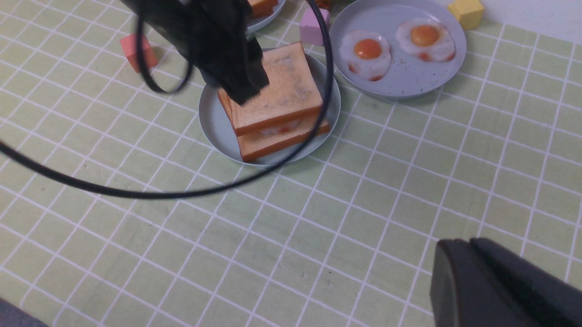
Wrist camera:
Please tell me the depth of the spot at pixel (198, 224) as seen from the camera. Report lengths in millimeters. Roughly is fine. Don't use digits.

four hundred ninety-three millimetres

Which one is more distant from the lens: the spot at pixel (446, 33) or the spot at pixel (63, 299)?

the spot at pixel (446, 33)

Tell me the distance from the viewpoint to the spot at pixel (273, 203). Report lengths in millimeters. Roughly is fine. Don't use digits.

four hundred ninety-nine millimetres

